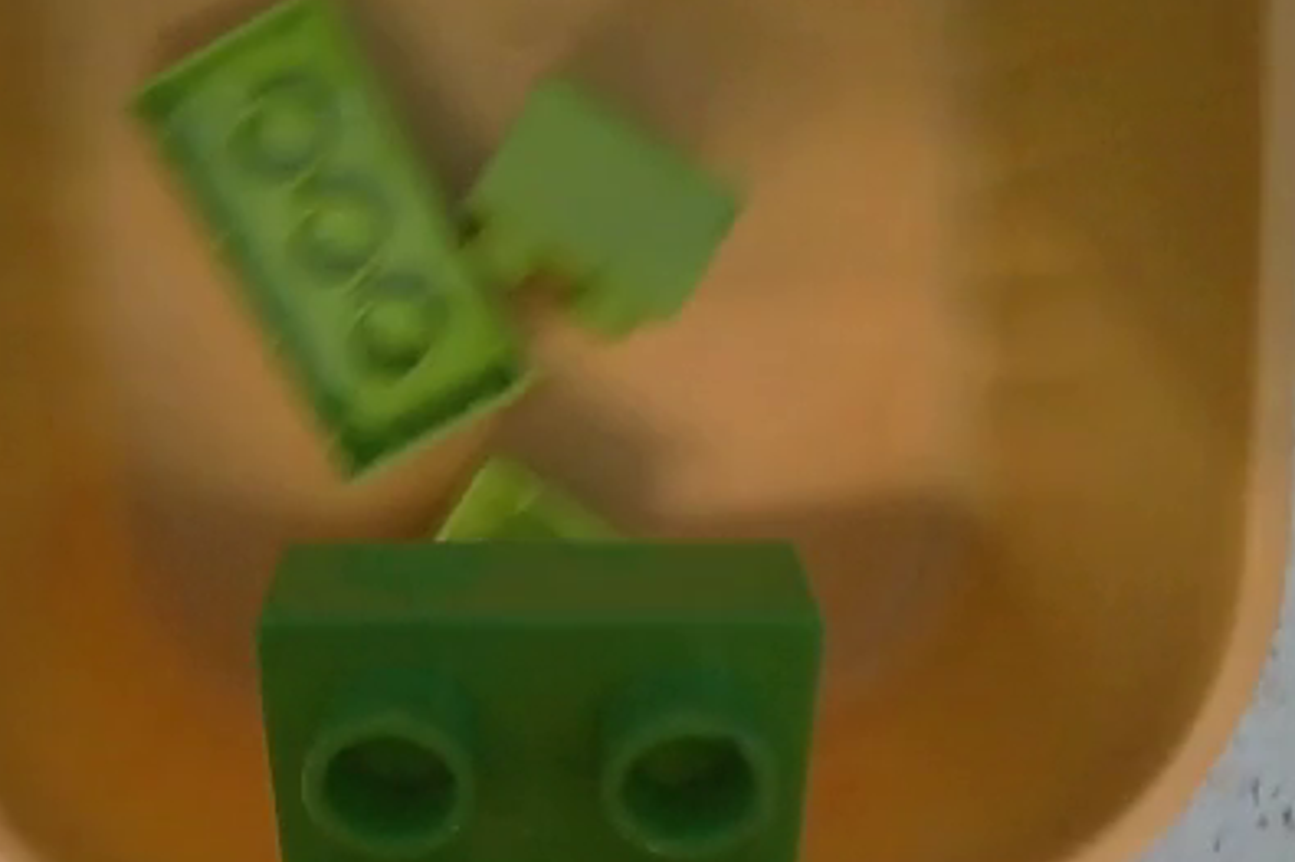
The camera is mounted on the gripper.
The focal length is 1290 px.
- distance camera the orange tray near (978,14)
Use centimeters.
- 19.4 cm
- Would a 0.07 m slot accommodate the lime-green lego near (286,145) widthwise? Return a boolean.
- true
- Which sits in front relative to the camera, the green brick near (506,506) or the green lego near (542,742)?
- the green lego
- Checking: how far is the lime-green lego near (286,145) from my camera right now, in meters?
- 0.183 m
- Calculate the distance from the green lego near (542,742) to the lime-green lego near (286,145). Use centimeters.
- 13.4 cm
